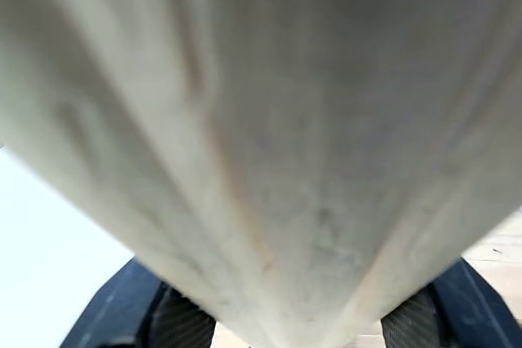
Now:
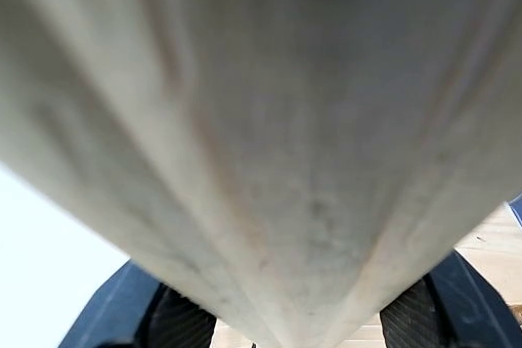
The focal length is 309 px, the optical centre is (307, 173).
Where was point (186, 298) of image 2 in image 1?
on the gripper
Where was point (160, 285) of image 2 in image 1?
on the gripper
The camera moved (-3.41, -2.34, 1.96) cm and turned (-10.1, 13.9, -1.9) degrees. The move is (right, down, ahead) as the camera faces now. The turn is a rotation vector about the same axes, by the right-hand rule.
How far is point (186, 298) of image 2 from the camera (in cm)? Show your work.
In image 1: it moves with the camera, so can't triangulate
Depth ≈ 6.7 cm
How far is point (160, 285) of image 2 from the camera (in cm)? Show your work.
In image 1: it moves with the camera, so can't triangulate
Depth ≈ 6.2 cm
